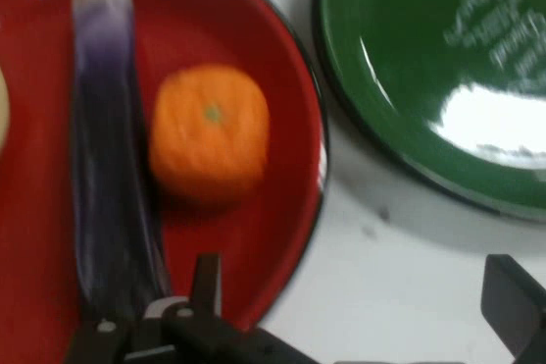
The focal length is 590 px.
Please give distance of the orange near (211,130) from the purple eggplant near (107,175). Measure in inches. Estimated: 2.0 inches.
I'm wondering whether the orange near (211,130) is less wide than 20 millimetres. no
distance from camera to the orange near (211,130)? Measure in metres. The orange near (211,130) sits about 0.249 metres away.
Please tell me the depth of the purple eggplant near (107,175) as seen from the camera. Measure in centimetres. It's roughly 25.7 centimetres from the lens.
